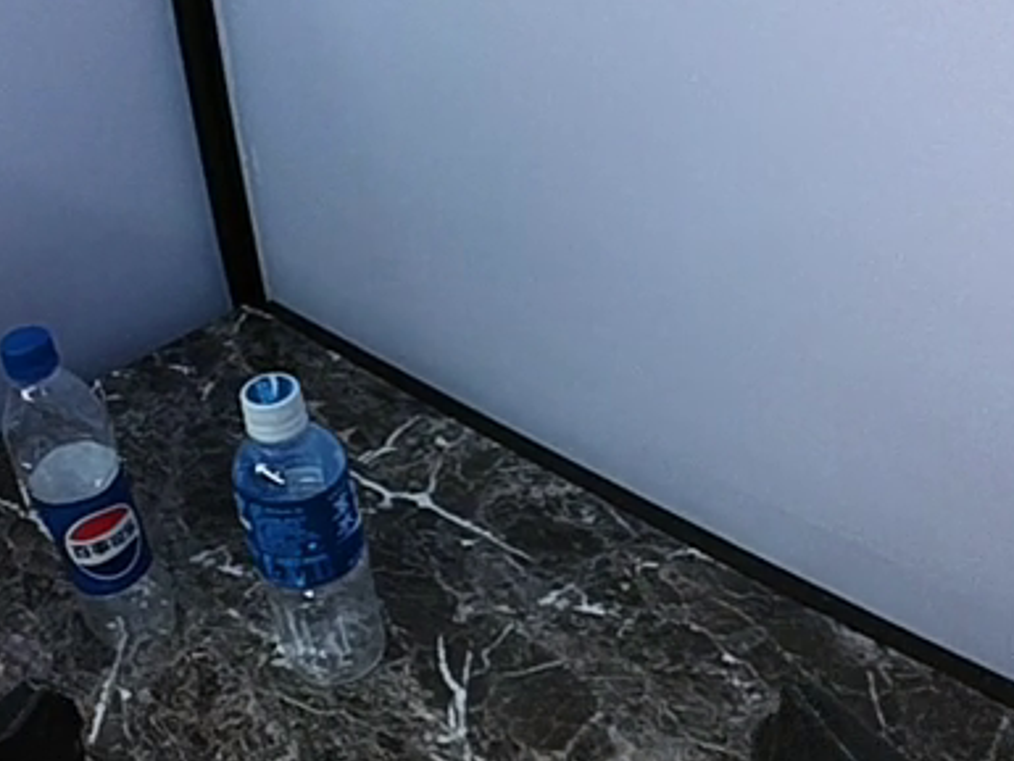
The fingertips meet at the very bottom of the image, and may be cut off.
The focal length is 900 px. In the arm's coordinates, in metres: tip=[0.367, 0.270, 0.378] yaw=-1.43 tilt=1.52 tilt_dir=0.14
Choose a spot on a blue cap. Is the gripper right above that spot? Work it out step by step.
Blue cap: at (30, 348)
Where the gripper would land: below the picture
Gap right in the picture ~ -0.216 m
Gap up in the picture ~ 0.316 m
Picture right, in the arm's axes = (cos(yaw), sin(yaw)) = (cos(-1.43), sin(-1.43)) = (0.140, -0.990)
Picture up, in the arm's axes = (-sin(yaw), cos(yaw)) = (0.990, 0.140)
Move = gap right * picture right + gap up * picture up = -0.216 * (0.140, -0.990) + 0.316 * (0.990, 0.140) = (0.283, 0.258) m
Goal = tip + move = (0.367, 0.270) + (0.283, 0.258) = (0.650, 0.528) m
Length of the move = sqrt(0.283**2 + 0.258**2) = 0.383 m
Lined up (within 0.02 m)? 0.383 >= 0.02, so no
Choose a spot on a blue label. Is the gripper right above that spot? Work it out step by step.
Blue label: at (101, 538)
Where the gripper would land: below the picture
Gap right in the picture ~ -0.206 m
Gap up in the picture ~ 0.302 m
Picture right, in the arm's axes = (cos(yaw), sin(yaw)) = (cos(-1.43), sin(-1.43)) = (0.140, -0.990)
Picture up, in the arm's axes = (-sin(yaw), cos(yaw)) = (0.990, 0.140)
Move = gap right * picture right + gap up * picture up = -0.206 * (0.140, -0.990) + 0.302 * (0.990, 0.140) = (0.270, 0.246) m
Goal = tip + move = (0.367, 0.270) + (0.270, 0.246) = (0.637, 0.516) m
Length of the move = sqrt(0.270**2 + 0.246**2) = 0.365 m
Lined up (within 0.02 m)? 0.365 >= 0.02, so no
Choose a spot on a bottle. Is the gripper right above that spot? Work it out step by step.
Bottle: at (293, 480)
Where the gripper would land: below the picture
Gap right in the picture ~ -0.079 m
Gap up in the picture ~ 0.285 m
Picture right, in the arm's axes = (cos(yaw), sin(yaw)) = (cos(-1.43), sin(-1.43)) = (0.140, -0.990)
Picture up, in the arm's axes = (-sin(yaw), cos(yaw)) = (0.990, 0.140)
Move = gap right * picture right + gap up * picture up = -0.079 * (0.140, -0.990) + 0.285 * (0.990, 0.140) = (0.271, 0.118) m
Goal = tip + move = (0.367, 0.270) + (0.271, 0.118) = (0.638, 0.388) m
Length of the move = sqrt(0.271**2 + 0.118**2) = 0.296 m
Lined up (within 0.02 m)? 0.296 >= 0.02, so no
